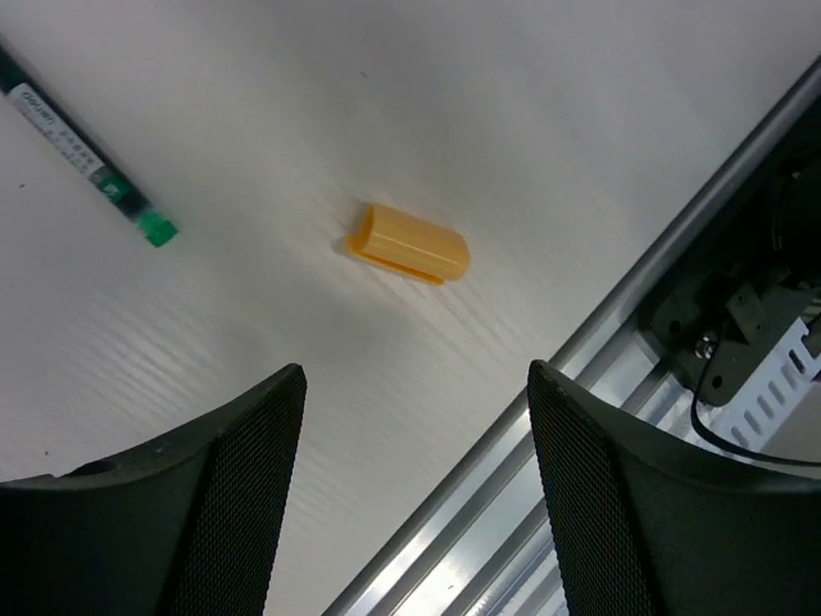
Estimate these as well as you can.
Input: How far must the arm move sideways so the gripper is aligned with the marker at column 21, row 90? In m, please. Format: JSON Positive means left.
Output: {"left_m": 0.116}
Input: Give the along-axis distance from the fingertip plane to the marker at column 21, row 90. In m, please. Format: JSON
Output: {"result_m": 0.064}
Input: Measure how far the yellow cap at column 394, row 240 is from the gripper's fingertips. In m, please. Format: JSON
Output: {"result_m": 0.052}
